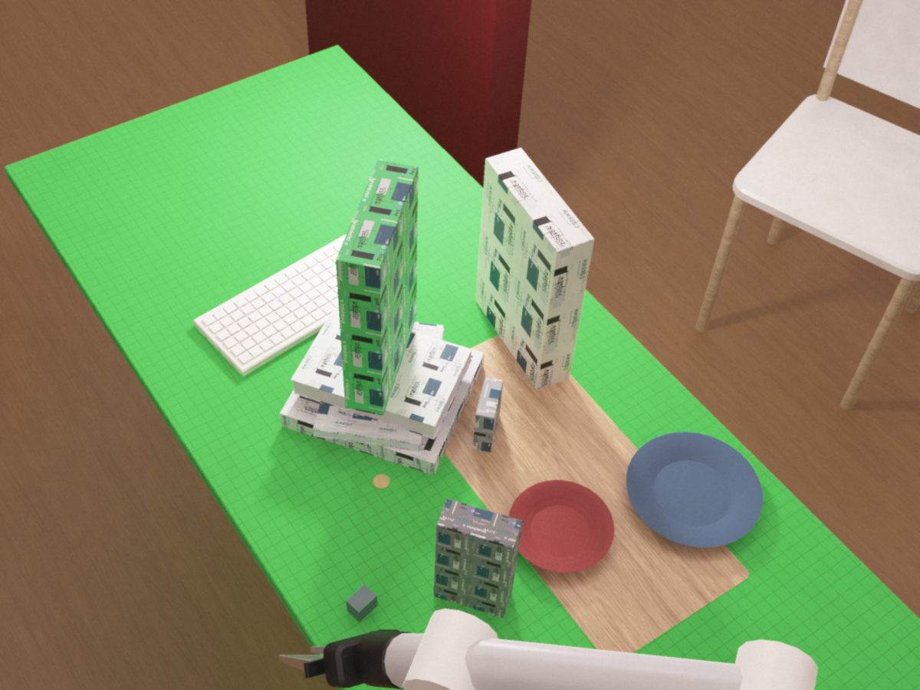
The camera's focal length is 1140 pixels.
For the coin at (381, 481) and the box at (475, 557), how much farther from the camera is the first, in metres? Approximately 0.21m
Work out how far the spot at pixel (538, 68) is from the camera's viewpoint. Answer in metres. Approximately 3.38m
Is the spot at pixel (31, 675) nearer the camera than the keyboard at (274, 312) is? No
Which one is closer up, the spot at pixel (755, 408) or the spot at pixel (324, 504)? The spot at pixel (324, 504)
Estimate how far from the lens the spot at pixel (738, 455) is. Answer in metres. Approximately 1.59m
